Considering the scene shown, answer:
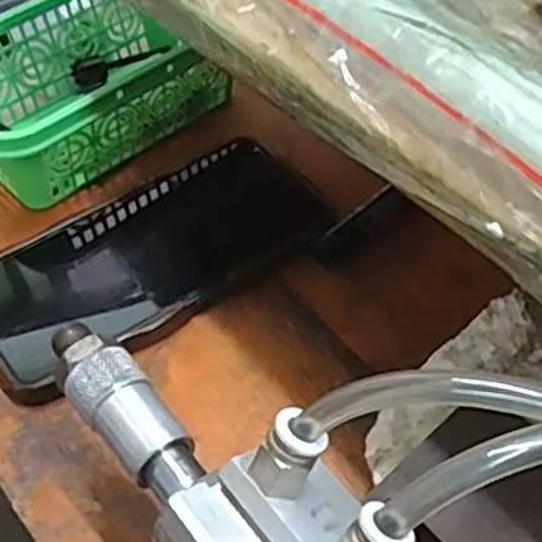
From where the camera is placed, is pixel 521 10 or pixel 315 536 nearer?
pixel 315 536

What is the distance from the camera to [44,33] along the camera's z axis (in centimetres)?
43.3

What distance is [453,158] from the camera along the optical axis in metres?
0.211

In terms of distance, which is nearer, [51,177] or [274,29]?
[274,29]

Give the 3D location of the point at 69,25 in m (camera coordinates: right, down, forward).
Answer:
(-0.109, -0.132, 0.441)

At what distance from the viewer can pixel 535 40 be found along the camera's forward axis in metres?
0.250

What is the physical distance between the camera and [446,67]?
21.8 cm

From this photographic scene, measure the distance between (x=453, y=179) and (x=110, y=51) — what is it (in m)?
0.308

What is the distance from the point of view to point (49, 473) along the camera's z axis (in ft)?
1.016

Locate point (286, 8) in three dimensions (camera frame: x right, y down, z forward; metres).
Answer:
(0.005, -0.083, 0.257)

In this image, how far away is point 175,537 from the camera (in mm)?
200

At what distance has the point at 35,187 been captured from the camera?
1.281 ft

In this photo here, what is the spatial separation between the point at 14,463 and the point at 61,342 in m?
0.082

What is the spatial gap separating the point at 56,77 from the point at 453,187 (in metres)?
0.301

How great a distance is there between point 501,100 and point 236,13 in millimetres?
101

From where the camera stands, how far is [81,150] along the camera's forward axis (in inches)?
15.41

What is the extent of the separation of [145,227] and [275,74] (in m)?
0.210

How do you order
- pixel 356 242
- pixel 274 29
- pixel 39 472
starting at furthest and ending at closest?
pixel 356 242 → pixel 39 472 → pixel 274 29

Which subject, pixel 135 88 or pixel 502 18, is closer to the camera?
pixel 502 18

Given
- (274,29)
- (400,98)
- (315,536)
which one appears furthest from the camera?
(274,29)

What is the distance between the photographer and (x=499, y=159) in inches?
8.02

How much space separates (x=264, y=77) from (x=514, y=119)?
3.41 inches

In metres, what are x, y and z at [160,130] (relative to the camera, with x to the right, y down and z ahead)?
(-0.058, -0.074, 0.428)
